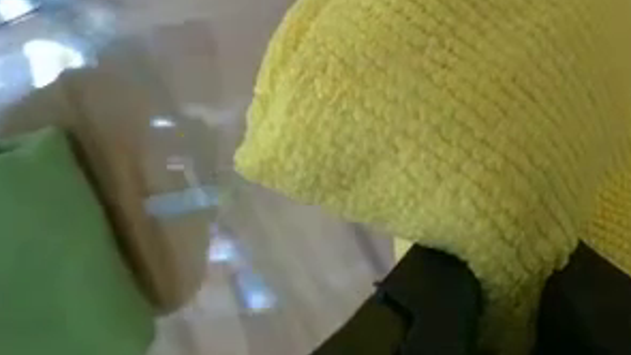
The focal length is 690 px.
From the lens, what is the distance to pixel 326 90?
0.267ft

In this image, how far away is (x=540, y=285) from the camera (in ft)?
0.257

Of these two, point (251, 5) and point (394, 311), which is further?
point (251, 5)

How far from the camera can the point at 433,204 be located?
81mm

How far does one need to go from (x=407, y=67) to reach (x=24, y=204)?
0.737 feet

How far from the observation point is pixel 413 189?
82 millimetres

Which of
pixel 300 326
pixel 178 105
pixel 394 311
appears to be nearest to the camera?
pixel 394 311

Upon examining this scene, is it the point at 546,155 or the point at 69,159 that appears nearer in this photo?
the point at 546,155

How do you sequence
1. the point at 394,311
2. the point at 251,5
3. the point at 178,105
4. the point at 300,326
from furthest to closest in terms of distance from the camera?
the point at 300,326
the point at 178,105
the point at 251,5
the point at 394,311

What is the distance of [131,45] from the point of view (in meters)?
0.264

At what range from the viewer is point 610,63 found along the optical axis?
0.287ft

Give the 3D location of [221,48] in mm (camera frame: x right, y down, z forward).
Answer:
(-32, -46, 248)

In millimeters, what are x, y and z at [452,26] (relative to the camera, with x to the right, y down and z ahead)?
(16, -18, 80)

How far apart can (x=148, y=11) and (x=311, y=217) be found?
0.096 m

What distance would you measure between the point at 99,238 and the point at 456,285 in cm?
24.3

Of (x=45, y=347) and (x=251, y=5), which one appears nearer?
(x=251, y=5)

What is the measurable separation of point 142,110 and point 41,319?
3.40 inches

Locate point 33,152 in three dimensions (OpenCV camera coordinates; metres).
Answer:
(-0.103, -0.010, 0.276)

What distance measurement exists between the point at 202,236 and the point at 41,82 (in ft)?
0.291

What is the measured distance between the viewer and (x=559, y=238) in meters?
0.081

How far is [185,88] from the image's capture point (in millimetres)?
265

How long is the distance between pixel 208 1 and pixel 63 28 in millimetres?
67

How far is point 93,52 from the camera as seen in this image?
0.274m
